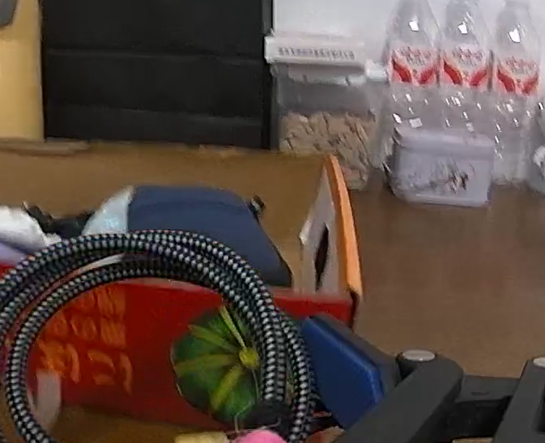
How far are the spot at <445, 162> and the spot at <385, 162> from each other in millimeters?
74 millimetres
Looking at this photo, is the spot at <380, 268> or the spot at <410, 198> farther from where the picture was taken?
The spot at <410, 198>
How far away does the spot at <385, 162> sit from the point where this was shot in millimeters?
647 millimetres
